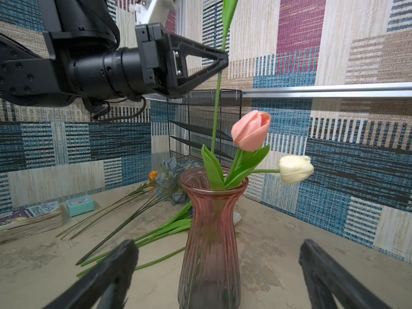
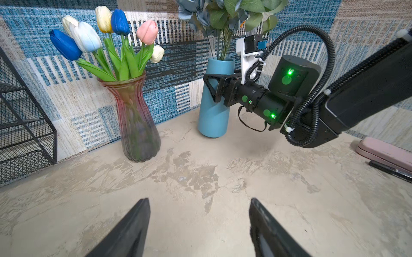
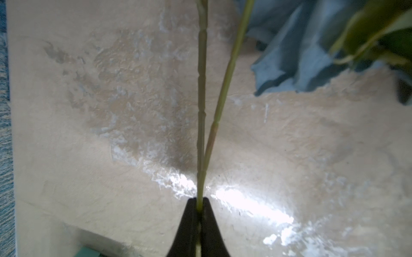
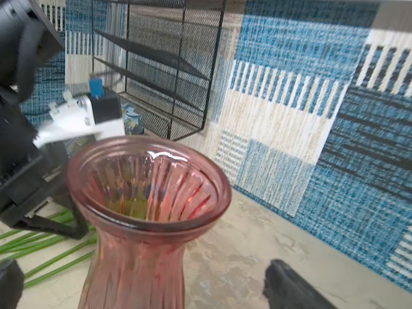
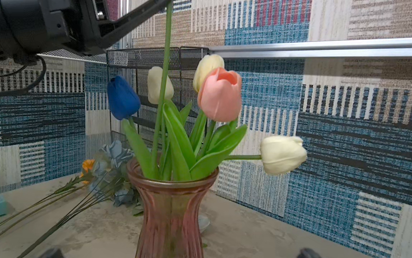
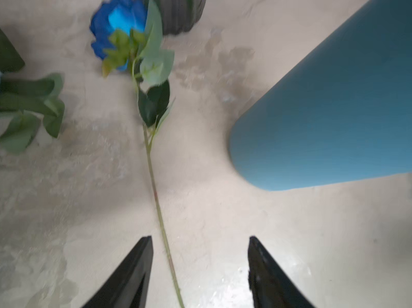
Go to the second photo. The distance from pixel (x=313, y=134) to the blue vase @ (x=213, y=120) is 9.7 inches.
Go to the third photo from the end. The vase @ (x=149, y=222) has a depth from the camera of 4.6 inches.
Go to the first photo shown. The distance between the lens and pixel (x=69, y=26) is 8.6 inches.
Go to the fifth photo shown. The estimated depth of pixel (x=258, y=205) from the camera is 27.0 inches.
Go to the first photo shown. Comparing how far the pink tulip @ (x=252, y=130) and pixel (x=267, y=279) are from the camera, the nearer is the pink tulip @ (x=252, y=130).
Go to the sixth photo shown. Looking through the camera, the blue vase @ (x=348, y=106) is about 3.3 inches away.
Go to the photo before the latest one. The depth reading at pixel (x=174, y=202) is 8.8 inches.
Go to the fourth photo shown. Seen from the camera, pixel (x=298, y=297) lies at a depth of 3.5 inches.
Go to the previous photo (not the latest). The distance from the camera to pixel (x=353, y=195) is 22.3 inches.
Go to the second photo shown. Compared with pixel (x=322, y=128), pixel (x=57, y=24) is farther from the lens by 3.2 inches.
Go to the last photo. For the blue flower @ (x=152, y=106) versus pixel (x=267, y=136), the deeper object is the blue flower @ (x=152, y=106).
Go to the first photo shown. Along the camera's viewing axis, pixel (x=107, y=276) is 3.0 inches out.
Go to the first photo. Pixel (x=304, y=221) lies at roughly 22.7 inches from the camera.
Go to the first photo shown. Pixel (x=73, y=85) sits 9.3 inches from the camera.
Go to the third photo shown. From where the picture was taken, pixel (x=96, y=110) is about 4.2 inches away.
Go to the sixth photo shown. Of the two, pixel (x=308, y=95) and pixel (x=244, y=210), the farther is pixel (x=244, y=210).
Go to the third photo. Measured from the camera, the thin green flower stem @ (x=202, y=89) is 3.7 inches away.
